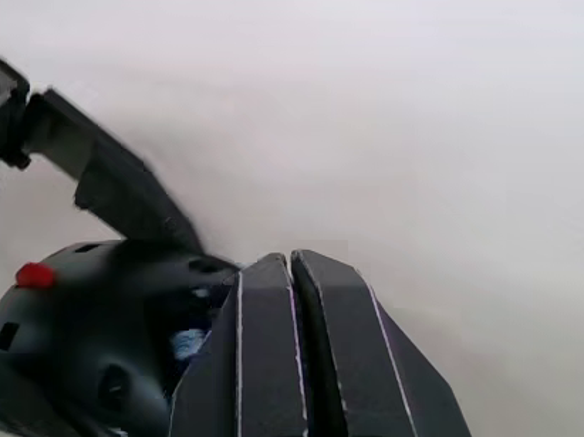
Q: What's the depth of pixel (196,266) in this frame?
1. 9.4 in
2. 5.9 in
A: 2
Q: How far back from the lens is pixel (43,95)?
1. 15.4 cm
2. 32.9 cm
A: 1
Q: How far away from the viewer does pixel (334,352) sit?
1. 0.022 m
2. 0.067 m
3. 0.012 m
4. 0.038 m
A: 2
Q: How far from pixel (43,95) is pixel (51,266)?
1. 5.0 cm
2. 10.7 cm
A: 1
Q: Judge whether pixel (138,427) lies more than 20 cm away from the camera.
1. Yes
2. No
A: 2
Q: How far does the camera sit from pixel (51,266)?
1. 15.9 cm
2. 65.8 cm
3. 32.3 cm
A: 1
